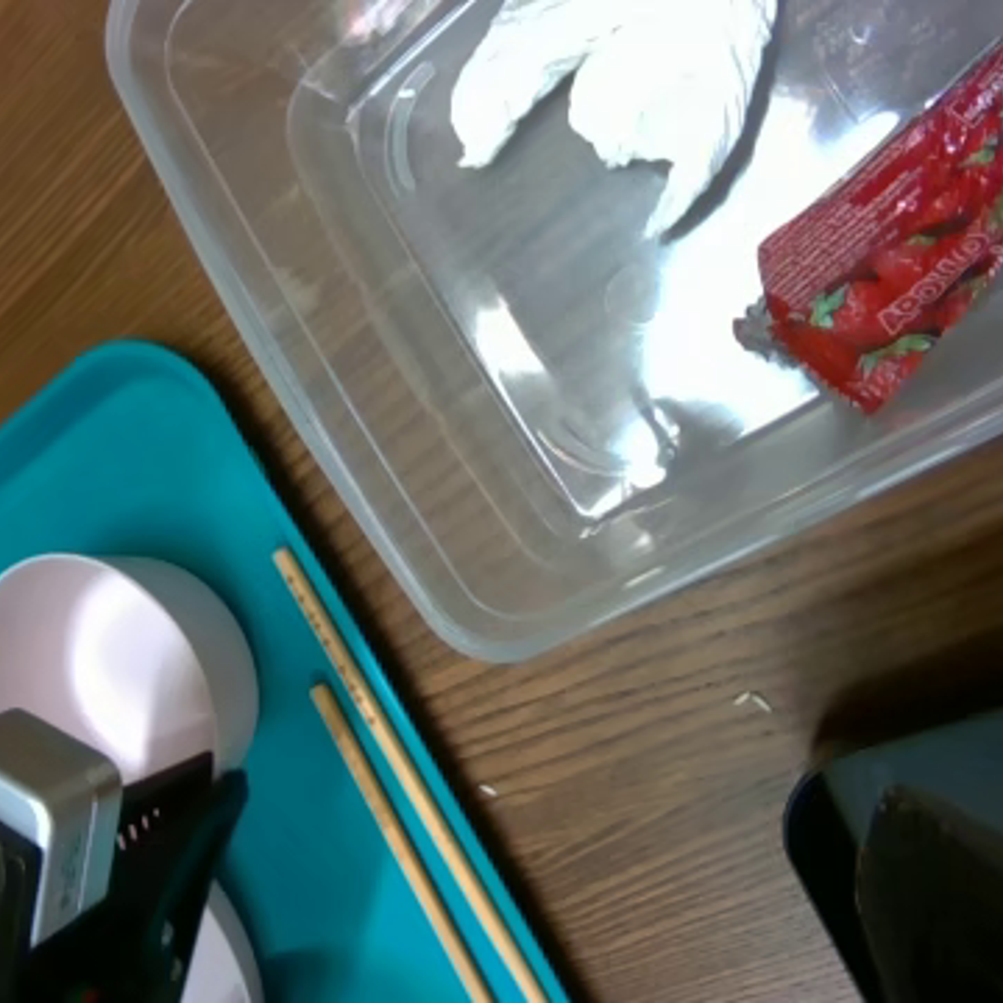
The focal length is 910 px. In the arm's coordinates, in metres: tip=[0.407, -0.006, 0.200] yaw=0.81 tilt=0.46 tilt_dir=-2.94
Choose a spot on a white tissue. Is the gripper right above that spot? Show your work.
White tissue: pixel (664, 57)
Going straight down, the gripper lands at: (615, 579)
Error right in the image ≈ -0.005 m (measured parallel to the ground, though from here the point appears right of the landing spot)
Error up in the image ≈ 0.126 m
Image right, in the arm's axes = (cos(yaw), sin(yaw)) = (cos(0.81), sin(0.81)) = (0.689, 0.724)
Image up, in the arm's axes = (-sin(yaw), cos(yaw)) = (-0.724, 0.689)
Move = error right · image right + error up · image up = -0.005 · (0.689, 0.724) + 0.126 · (-0.724, 0.689) = (-0.095, 0.083) m
Target = tip + move = (0.407, -0.006) + (-0.095, 0.083) = (0.312, 0.077) m
Length of the move = √((-0.095)² + 0.083²) = 0.126 m
Lined up (within 0.02 m)? 0.126 ≥ 0.02, so no
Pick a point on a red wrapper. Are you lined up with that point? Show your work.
Red wrapper: pixel (881, 266)
Going straight down, the gripper lands at: (615, 579)
Error right in the image ≈ 0.050 m
Error up in the image ≈ 0.069 m
Image right, in the arm's axes = (cos(yaw), sin(yaw)) = (cos(0.81), sin(0.81)) = (0.689, 0.724)
Image up, in the arm's axes = (-sin(yaw), cos(yaw)) = (-0.724, 0.689)
Move = error right · image right + error up · image up = 0.050 · (0.689, 0.724) + 0.069 · (-0.724, 0.689) = (-0.016, 0.084) m
Target = tip + move = (0.407, -0.006) + (-0.016, 0.084) = (0.391, 0.078) m
Length of the move = √((-0.016)² + 0.084²) = 0.086 m
Lined up (within 0.02 m)? 0.086 ≥ 0.02, so no
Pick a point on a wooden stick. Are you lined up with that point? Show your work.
Wooden stick: pixel (349, 670)
Going straight down, the gripper lands at: (615, 579)
Error right in the image ≈ -0.111 m
Error up in the image ≈ -0.068 m
Image right, in the arm's axes = (cos(yaw), sin(yaw)) = (cos(0.81), sin(0.81)) = (0.689, 0.724)
Image up, in the arm's axes = (-sin(yaw), cos(yaw)) = (-0.724, 0.689)
Move = error right · image right + error up · image up = -0.111 · (0.689, 0.724) + (-0.068) · (-0.724, 0.689) = (-0.027, -0.127) m
Target = tip + move = (0.407, -0.006) + (-0.027, -0.127) = (0.380, -0.133) m
Length of the move = √((-0.027)² + (-0.127)²) = 0.130 m
Lined up (within 0.02 m)? 0.130 ≥ 0.02, so no
